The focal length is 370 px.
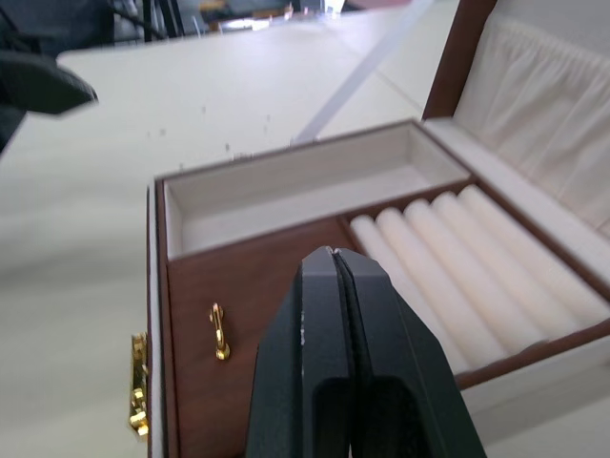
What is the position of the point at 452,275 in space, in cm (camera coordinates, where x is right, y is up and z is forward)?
(6.0, -1.9, 15.0)

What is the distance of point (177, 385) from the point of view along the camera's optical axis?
0.120 metres

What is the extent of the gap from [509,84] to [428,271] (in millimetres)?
123

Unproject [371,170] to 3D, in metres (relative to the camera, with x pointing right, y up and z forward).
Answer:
(0.043, 0.037, 0.240)

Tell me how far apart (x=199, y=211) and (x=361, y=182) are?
10.3cm

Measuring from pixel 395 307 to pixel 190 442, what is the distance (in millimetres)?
78

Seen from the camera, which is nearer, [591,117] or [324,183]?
[591,117]

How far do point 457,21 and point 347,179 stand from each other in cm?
10.8

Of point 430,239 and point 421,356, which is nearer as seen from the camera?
point 421,356

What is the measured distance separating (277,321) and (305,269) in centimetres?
1.4

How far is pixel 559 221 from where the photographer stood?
165 mm

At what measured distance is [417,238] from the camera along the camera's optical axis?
0.164 metres

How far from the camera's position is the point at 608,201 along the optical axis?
0.159 metres

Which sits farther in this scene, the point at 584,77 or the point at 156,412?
the point at 584,77

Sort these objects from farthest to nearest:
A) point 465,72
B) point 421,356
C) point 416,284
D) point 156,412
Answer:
point 465,72, point 416,284, point 156,412, point 421,356

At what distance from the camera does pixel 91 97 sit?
19.0cm

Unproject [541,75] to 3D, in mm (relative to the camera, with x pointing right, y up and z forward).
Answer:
(117, 75, 181)

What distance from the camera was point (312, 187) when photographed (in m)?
0.233

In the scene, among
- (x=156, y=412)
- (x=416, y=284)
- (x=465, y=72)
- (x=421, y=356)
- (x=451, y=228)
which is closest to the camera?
(x=421, y=356)

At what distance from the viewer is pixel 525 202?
17.5cm

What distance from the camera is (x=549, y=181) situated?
18.3 cm

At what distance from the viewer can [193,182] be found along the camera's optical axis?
0.695ft

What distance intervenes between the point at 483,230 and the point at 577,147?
5.9 cm
